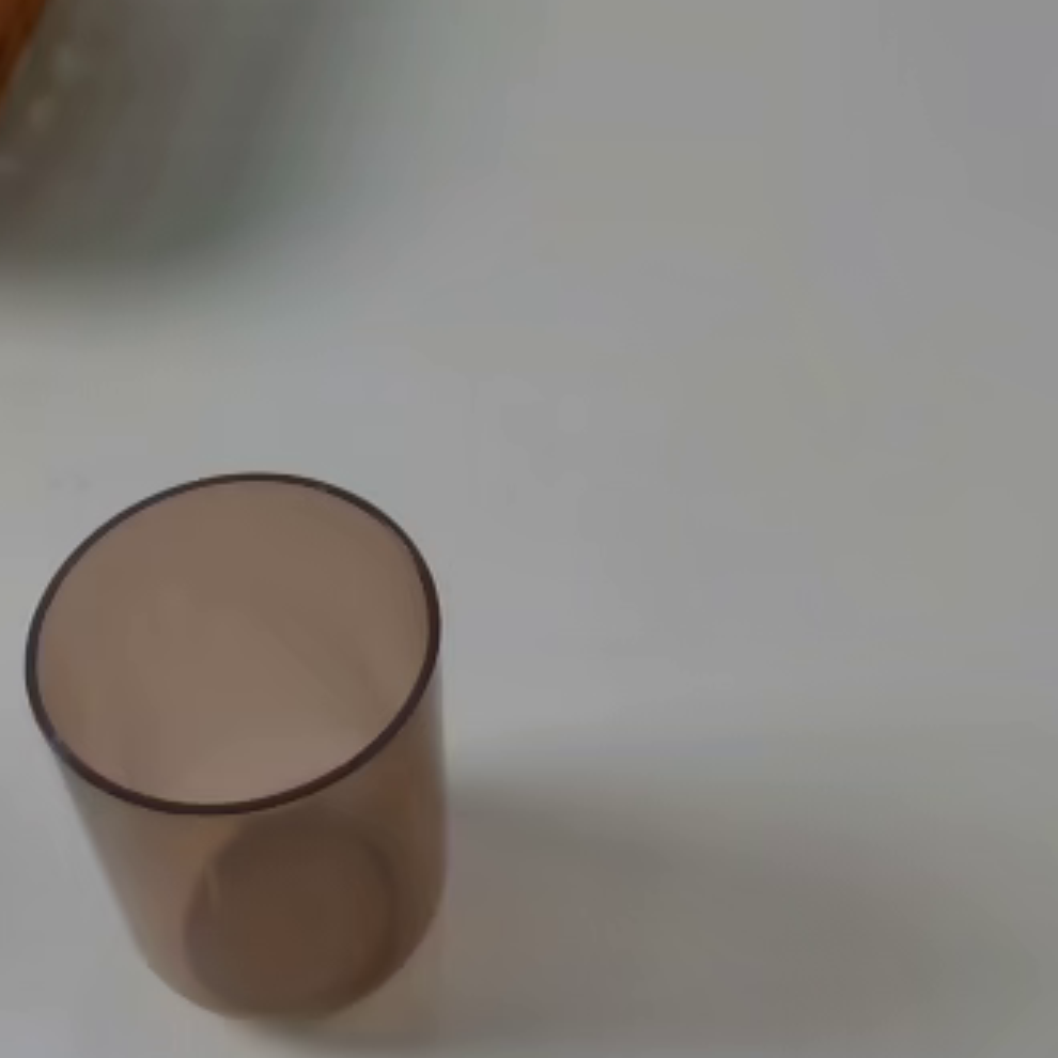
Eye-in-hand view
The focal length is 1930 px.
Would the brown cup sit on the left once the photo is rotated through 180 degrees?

no

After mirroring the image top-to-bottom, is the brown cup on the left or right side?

left

